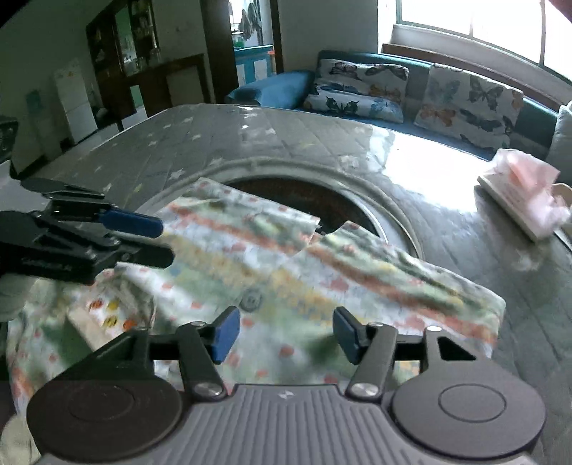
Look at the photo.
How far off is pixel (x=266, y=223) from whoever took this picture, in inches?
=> 10
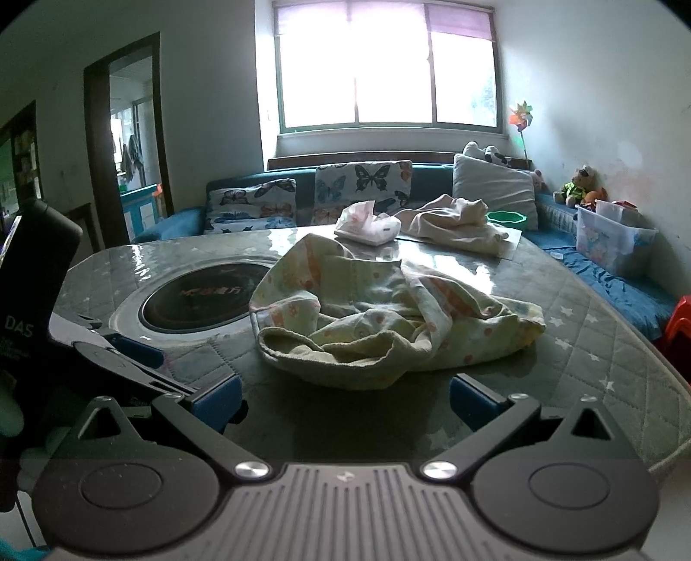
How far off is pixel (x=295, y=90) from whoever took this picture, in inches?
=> 96
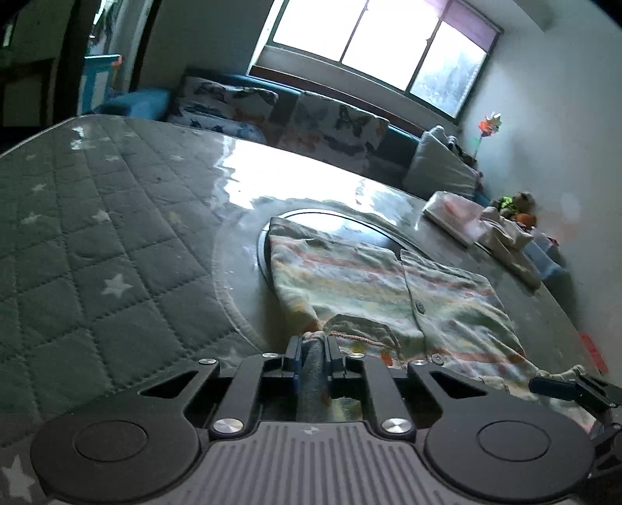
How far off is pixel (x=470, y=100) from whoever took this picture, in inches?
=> 90
